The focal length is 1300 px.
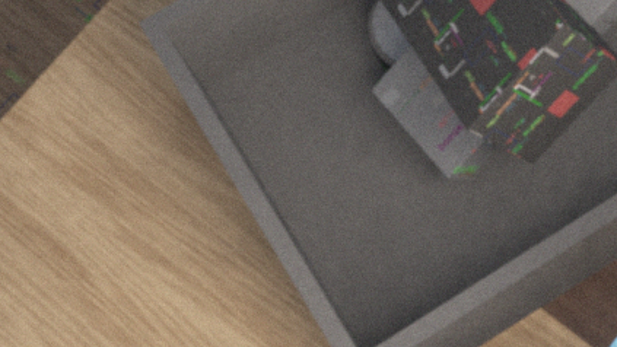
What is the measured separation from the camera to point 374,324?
95.1 cm

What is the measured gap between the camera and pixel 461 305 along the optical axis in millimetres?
824

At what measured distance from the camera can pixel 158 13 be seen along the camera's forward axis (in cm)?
92.9

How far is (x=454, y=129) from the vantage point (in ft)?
3.006

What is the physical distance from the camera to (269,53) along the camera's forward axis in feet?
3.393

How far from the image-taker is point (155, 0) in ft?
3.515

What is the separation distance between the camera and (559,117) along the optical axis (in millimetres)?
844

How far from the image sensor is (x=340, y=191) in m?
0.987

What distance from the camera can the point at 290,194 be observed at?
99.4 cm

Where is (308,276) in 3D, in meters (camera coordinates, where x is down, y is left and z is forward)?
(0.066, 0.000, 0.849)
